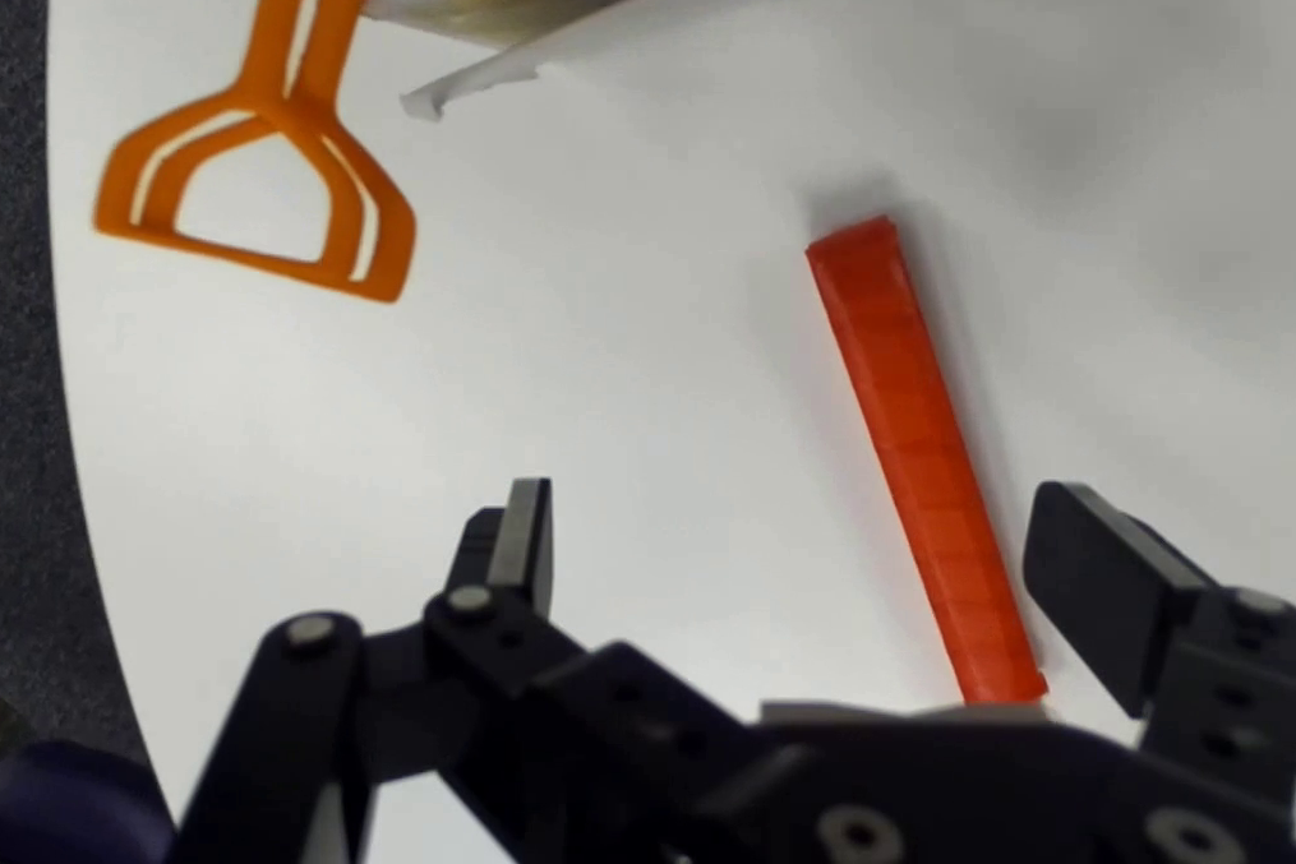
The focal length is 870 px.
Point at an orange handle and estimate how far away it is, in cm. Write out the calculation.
Pixel: (857, 262)
Endpoints: (886, 481), (966, 455)
Size in pixels = √((966 − 886)² + (481 − 455)²) = 84 px
Actual size ≈ 2.0 cm
Distance = focal length × actual size ÷ size in pixels = 870 × 2.0 ÷ 84 = 20.7 cm
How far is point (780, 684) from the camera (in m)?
0.255
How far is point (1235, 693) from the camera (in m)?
0.090
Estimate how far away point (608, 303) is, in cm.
23.3
